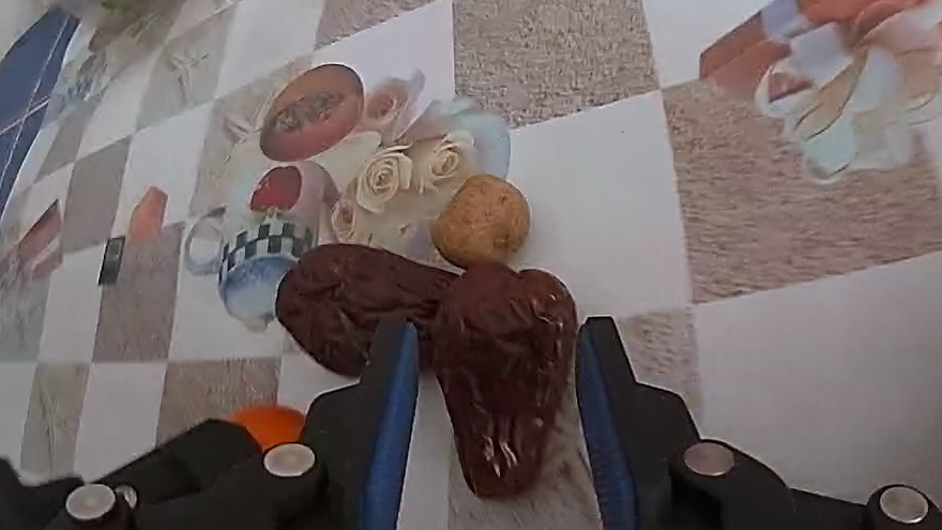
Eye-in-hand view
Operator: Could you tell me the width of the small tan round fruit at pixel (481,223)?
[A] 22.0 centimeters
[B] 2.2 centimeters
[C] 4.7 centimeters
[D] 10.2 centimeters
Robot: [B]
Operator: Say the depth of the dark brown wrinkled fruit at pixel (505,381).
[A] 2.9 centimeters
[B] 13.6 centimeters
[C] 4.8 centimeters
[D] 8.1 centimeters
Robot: [B]
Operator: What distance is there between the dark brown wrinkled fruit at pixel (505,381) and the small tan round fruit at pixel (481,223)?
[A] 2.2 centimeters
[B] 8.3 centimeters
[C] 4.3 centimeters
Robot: [C]
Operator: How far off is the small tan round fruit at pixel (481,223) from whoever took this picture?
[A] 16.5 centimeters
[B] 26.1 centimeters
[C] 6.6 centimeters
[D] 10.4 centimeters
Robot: [A]
